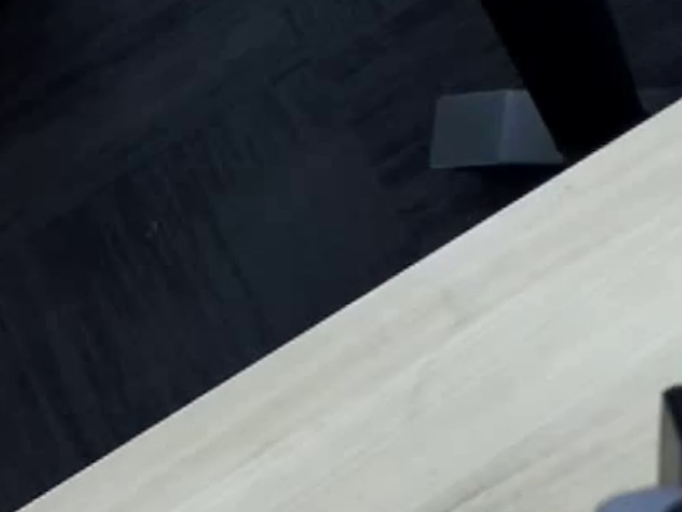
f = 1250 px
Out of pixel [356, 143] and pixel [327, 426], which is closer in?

Pixel [327, 426].

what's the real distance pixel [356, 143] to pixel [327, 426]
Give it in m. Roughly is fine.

~1.1 m.

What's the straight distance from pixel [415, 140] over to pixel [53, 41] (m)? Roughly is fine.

~0.5 m.

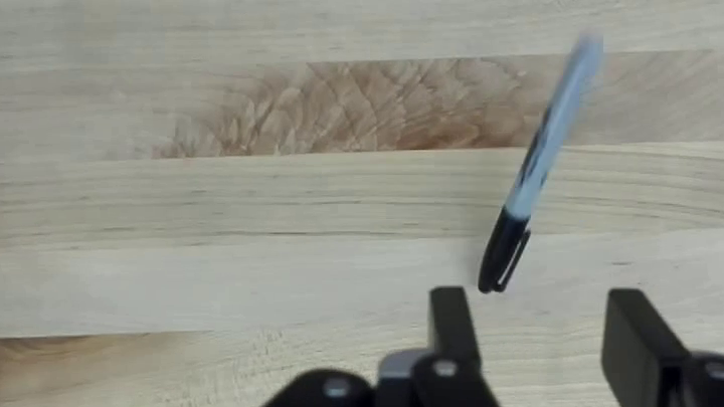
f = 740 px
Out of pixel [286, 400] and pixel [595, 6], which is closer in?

Pixel [286, 400].

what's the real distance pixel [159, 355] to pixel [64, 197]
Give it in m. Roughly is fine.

~0.1 m.

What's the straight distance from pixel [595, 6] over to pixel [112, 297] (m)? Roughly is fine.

~0.3 m.

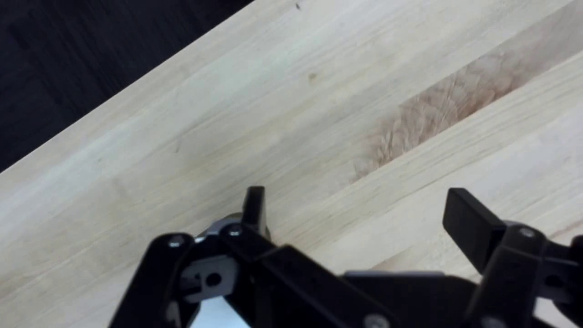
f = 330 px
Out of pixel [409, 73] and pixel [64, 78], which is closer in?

Pixel [409, 73].

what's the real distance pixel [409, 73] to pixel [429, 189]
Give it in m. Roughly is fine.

~0.1 m.

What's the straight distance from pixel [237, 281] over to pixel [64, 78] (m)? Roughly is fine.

~1.4 m.

